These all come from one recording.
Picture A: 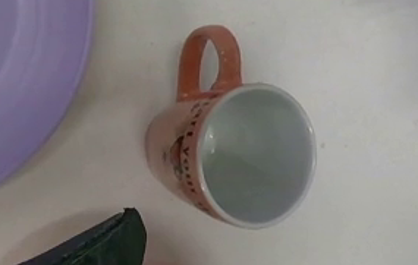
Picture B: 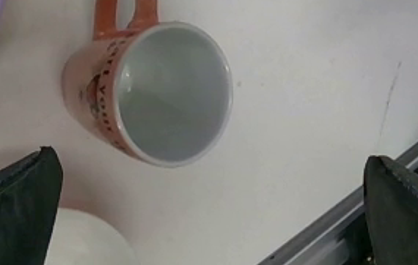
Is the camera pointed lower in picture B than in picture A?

yes

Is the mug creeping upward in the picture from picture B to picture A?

no

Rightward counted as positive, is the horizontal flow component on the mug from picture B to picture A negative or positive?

positive

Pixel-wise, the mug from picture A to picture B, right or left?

left

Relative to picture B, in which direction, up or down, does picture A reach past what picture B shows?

up

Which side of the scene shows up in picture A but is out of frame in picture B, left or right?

left

